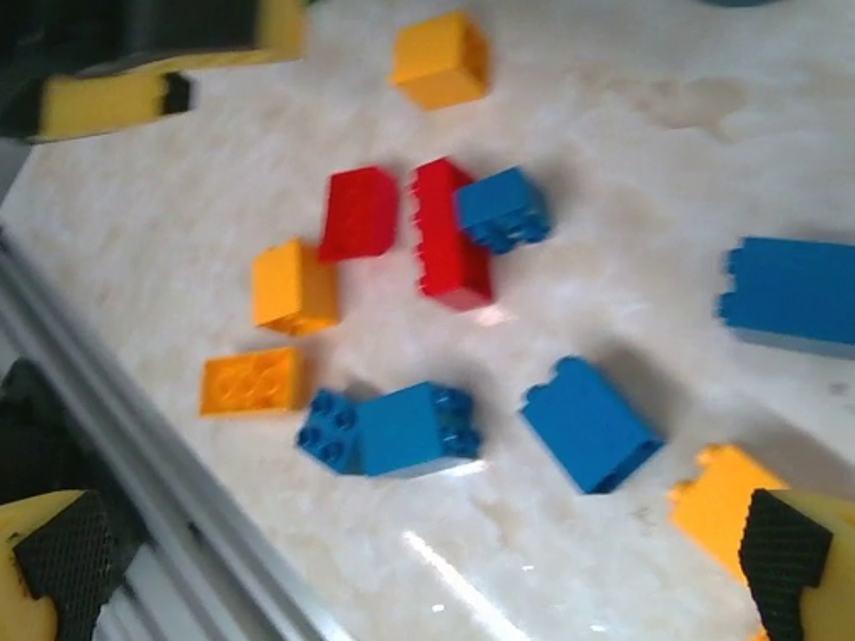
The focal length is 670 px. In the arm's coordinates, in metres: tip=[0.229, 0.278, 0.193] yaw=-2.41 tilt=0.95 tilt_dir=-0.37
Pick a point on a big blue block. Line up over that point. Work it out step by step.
Big blue block: pixel (796, 293)
Spot straight below the gripper: (677, 522)
Gap right in the picture ≈ 0.047 m
Gap up in the picture ≈ 0.068 m
Picture right, in the arm's axes = (cos(yaw), sin(yaw)) = (cos(-2.41), sin(-2.41)) = (-0.744, -0.668)
Picture up, in the arm's axes = (-sin(yaw), cos(yaw)) = (0.668, -0.744)
Move = gap right * picture right + gap up * picture up = 0.047 * (-0.744, -0.668) + 0.068 * (0.668, -0.744) = (0.010, -0.082) m
Goal = tip + move = (0.229, 0.278) + (0.010, -0.082) = (0.239, 0.196) m
Length of the move = sqrt(0.010^2 + (-0.082)^2) = 0.083 m
Lined up already (within 0.02 m)? 0.083 >= 0.02, so no
